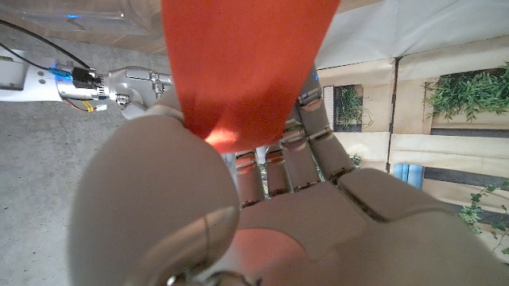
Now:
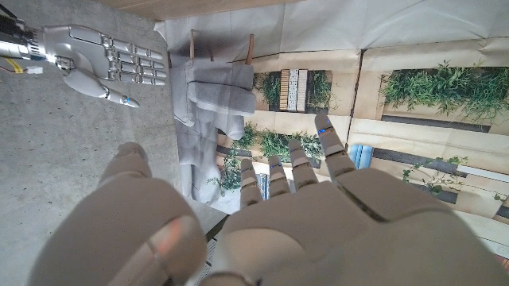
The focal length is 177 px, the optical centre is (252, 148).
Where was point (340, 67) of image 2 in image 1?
[372, 80]
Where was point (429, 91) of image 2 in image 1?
[496, 95]
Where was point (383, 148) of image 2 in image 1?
[438, 168]
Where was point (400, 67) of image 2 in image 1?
[449, 72]
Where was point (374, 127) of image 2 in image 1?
[423, 143]
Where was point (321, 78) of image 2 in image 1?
[350, 93]
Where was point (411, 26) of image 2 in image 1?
[458, 24]
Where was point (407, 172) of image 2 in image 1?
[477, 197]
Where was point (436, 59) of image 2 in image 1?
[499, 57]
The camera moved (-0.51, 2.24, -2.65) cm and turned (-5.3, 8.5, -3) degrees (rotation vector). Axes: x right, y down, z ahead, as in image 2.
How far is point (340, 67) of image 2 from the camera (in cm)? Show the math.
In image 1: (372, 80)
Lens distortion: small, but non-square pixels can throw off triangulation
Depth ≈ 54.2 cm
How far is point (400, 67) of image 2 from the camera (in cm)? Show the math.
In image 1: (449, 72)
Lens distortion: small, but non-square pixels can throw off triangulation
Depth ≈ 46.9 cm
